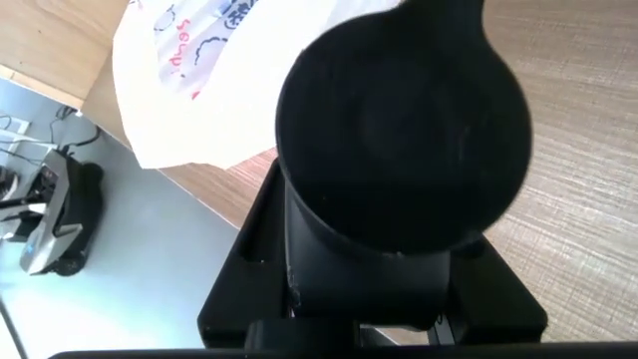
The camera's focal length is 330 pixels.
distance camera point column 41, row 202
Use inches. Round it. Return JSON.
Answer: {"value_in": 64}
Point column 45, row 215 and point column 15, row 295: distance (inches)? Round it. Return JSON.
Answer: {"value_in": 35}
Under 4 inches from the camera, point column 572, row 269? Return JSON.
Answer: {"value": false}
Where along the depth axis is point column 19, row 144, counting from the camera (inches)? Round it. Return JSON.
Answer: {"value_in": 85}
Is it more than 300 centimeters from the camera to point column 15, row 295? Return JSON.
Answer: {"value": false}
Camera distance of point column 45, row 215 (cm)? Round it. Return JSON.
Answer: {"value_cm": 158}
